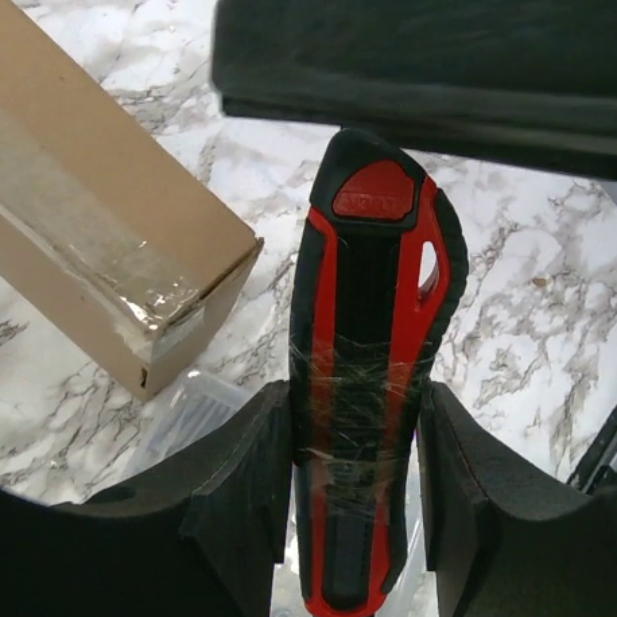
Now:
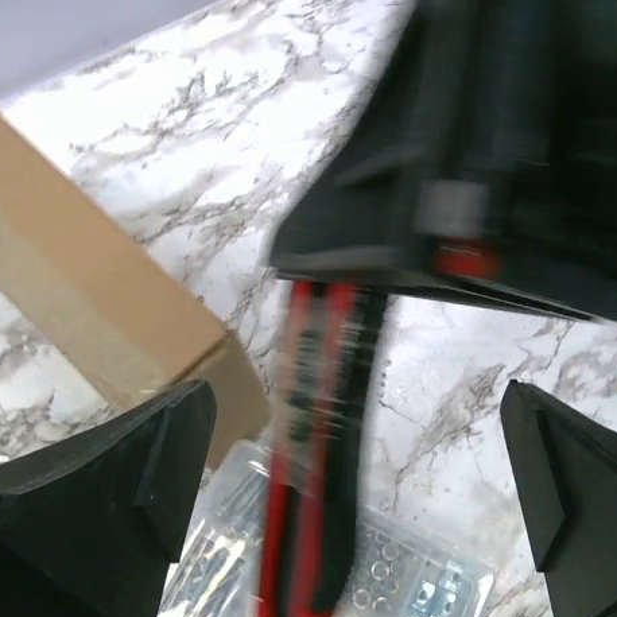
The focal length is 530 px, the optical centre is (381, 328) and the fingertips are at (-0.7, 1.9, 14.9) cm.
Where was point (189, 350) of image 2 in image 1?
[218, 259]
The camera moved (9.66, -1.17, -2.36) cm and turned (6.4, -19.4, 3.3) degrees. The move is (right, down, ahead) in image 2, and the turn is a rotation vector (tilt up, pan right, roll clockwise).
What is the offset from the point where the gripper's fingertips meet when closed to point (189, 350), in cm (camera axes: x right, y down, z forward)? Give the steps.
In image 1: (218, 259)
Lens distortion: small
Without the rotation = (218, 259) rotated by (-6.4, 19.4, -3.3) degrees = (401, 325)
Parallax in x = 401 - 189 = 212 px
Pixels from centre = 401 - 381 = 20 px
Depth = (focal length * move right - pixels from centre * move ahead) / parallax = (530 * 9.66 - 20 * (-2.36)) / 212 = (5119.8 - (-47.2)) / 212 = 5167 / 212 = 24.4 cm
Right of the camera = (x - centre x) * depth / focal length = (189 - 381) * 24.4 / 530 = -8.8 cm
Down from the camera = (y - centre y) * depth / focal length = (350 - 328) * 24.4 / 530 = 1.0 cm
Offset = (right, down, depth) - fingertips = (-8.8, 1.0, 24.4) - (-0.7, 1.9, 14.9) = (-8.1, -0.9, 9.5) cm
Between the fingers? no
